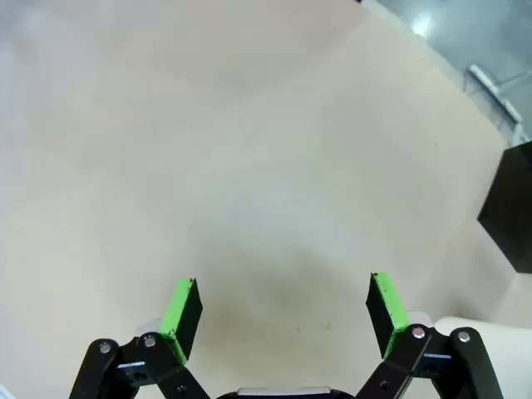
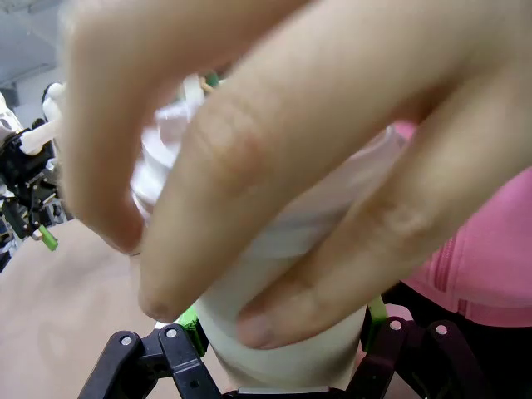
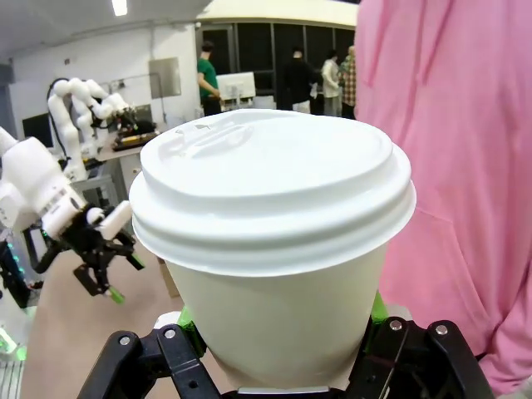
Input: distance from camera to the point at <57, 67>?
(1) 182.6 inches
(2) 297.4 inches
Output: (1) 182.6 inches
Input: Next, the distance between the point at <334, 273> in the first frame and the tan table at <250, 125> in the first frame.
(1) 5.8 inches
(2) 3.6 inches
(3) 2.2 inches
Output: (1) 5.8 inches
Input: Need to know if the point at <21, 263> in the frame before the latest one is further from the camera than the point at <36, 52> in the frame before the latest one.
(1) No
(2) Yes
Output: (1) No
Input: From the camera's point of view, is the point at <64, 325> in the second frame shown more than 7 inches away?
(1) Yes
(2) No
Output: (1) Yes
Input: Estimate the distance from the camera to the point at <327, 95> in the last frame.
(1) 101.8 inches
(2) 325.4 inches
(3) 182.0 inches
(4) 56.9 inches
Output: (3) 182.0 inches
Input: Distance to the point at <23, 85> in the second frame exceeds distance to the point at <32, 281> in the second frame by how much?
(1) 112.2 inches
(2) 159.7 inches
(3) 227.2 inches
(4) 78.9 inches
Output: (2) 159.7 inches
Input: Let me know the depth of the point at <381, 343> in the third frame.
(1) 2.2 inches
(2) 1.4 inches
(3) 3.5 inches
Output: (3) 3.5 inches
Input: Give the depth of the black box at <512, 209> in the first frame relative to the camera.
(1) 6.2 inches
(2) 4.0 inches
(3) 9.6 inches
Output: (3) 9.6 inches
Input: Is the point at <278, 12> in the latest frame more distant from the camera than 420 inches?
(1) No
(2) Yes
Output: (1) No
